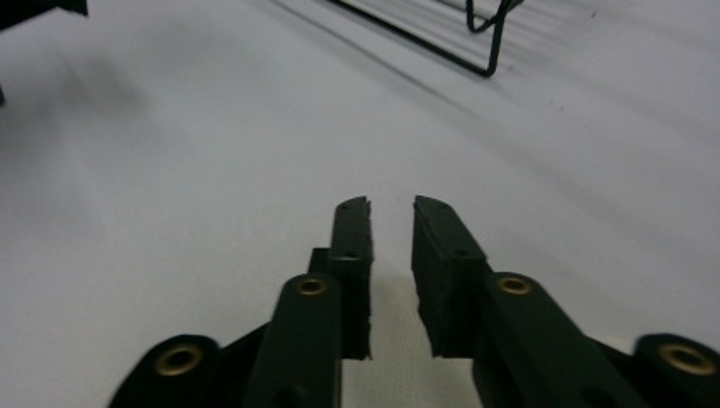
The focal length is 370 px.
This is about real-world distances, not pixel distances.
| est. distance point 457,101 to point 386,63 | 0.053 m. |
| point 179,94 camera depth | 0.233 m. |
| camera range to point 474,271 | 0.073 m. |
